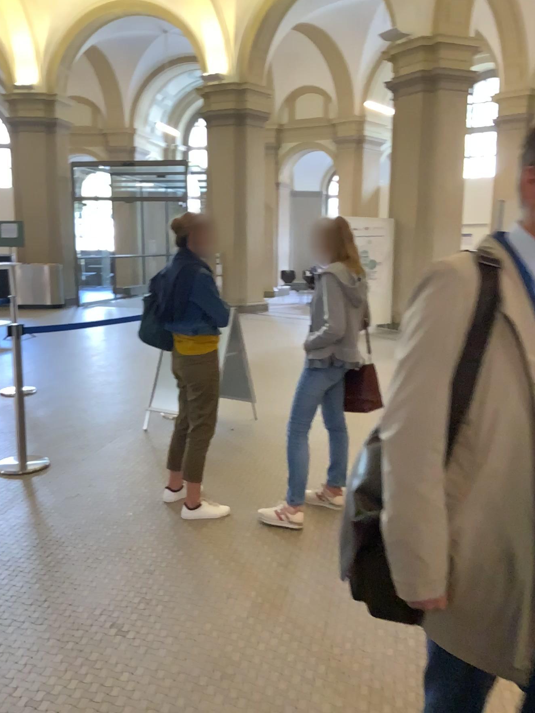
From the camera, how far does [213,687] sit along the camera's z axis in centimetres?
220

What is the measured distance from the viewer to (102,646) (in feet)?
7.98

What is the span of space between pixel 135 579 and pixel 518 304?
2.28m

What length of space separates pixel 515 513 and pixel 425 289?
1.48ft

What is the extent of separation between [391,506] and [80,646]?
1746 millimetres

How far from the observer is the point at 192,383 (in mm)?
3478

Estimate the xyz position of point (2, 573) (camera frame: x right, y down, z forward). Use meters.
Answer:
(-1.21, 0.99, 2.94)

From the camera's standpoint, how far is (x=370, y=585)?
1.39 metres

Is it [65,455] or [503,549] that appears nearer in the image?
[503,549]

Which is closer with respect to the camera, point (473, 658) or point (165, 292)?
point (473, 658)

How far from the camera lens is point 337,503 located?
369 cm

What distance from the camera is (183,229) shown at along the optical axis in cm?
336

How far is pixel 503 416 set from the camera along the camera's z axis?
3.87ft

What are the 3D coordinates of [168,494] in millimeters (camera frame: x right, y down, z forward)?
(-586, 819, 3828)

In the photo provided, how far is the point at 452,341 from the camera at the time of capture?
1.18 metres

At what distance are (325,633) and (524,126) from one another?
1997 mm

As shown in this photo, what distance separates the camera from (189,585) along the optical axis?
2858 millimetres

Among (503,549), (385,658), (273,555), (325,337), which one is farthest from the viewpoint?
(325,337)

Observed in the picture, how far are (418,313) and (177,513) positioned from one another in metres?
2.63

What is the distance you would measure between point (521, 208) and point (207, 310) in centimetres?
227

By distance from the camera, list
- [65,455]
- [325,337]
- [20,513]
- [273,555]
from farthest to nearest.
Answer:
1. [65,455]
2. [20,513]
3. [325,337]
4. [273,555]

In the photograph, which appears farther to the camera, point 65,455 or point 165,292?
point 65,455

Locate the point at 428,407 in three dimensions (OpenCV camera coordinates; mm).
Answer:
(291, 92, 1171)
